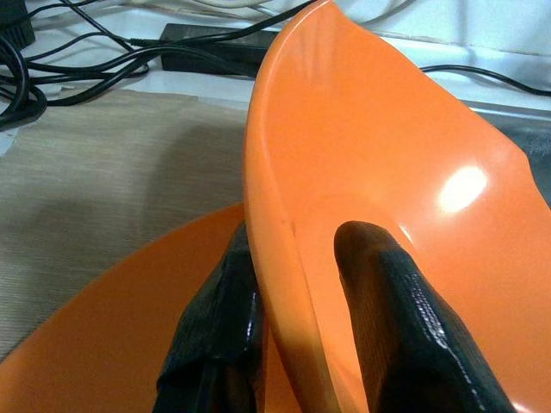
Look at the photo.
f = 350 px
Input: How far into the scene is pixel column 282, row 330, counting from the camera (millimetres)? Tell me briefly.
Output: Pixel column 282, row 330 is at a depth of 60 millimetres.
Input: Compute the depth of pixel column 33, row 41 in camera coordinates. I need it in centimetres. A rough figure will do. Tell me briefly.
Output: Pixel column 33, row 41 appears at a camera distance of 37 centimetres.
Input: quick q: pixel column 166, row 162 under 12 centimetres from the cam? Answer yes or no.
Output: No
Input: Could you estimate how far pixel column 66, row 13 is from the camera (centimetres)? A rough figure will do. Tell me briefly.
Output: The estimated depth of pixel column 66, row 13 from the camera is 38 centimetres.
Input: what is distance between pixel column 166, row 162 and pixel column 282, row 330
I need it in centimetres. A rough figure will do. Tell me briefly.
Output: Going straight from pixel column 166, row 162 to pixel column 282, row 330 covers 22 centimetres.
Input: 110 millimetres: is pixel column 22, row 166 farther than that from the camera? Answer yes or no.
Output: Yes
